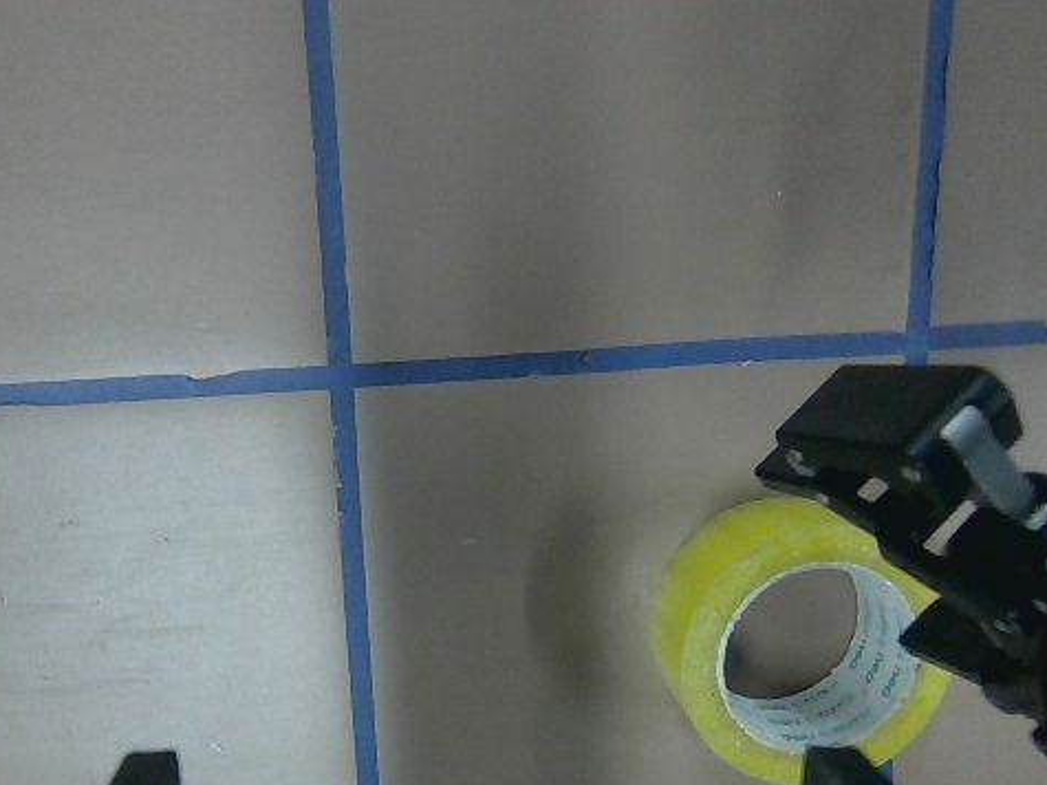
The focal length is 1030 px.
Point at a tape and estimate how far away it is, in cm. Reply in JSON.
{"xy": [878, 697], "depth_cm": 43.8}
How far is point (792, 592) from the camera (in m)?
0.46
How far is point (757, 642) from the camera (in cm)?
46.0
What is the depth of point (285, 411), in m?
0.42
